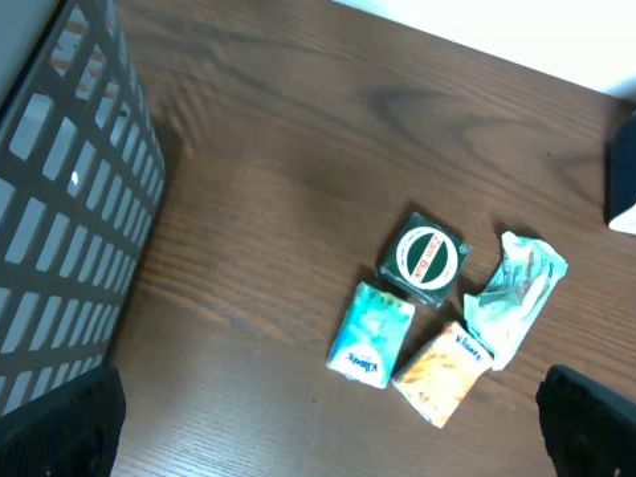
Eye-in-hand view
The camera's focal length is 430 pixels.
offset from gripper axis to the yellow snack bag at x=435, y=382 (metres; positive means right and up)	(0.088, -0.187)
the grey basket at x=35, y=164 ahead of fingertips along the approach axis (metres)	0.087
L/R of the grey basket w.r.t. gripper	left
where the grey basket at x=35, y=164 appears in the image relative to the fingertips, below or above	above
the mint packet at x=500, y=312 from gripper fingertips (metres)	0.306
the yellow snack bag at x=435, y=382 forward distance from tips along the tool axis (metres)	0.193
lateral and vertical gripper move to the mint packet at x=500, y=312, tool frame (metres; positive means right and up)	(0.145, -0.143)
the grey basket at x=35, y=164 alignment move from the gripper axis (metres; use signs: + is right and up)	(-0.111, 0.026)
